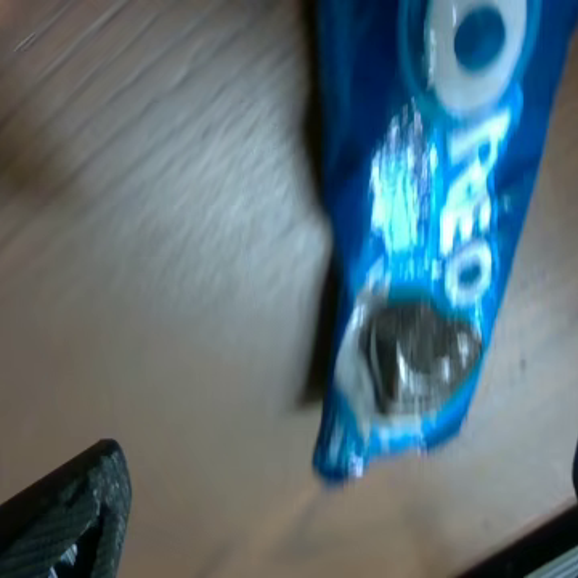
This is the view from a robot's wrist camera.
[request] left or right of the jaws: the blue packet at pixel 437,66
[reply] right
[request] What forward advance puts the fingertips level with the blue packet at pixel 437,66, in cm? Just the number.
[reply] 2.9
